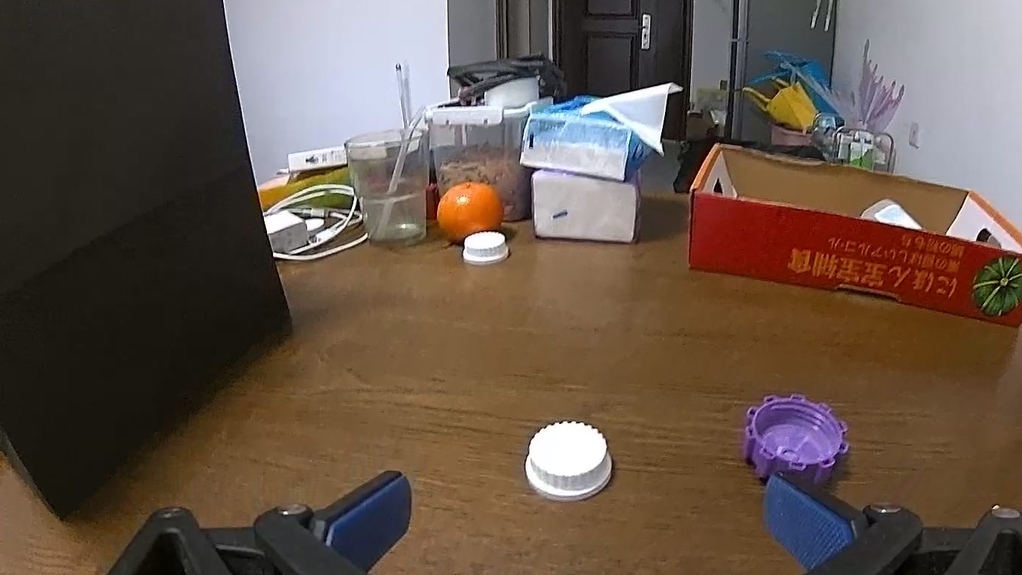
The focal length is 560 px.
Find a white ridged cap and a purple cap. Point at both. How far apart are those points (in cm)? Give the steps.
White ridged cap: at (567, 458), depth ≈ 25.6 cm
Purple cap: at (795, 442), depth ≈ 27.5 cm
Difference in the image plane ≈ 11.8 cm
Depth difference = 27.5 - 25.6 = 1.9 cm
Distance = √(difference in the image plane² + depth difference²) = √(11.8² + 1.9²) = 12.0 cm
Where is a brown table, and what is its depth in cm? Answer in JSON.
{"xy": [517, 333], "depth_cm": 38.7}
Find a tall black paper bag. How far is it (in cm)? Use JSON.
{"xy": [123, 200], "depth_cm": 23.8}
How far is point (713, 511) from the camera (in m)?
0.25
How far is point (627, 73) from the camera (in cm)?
441.3
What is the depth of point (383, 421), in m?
0.30
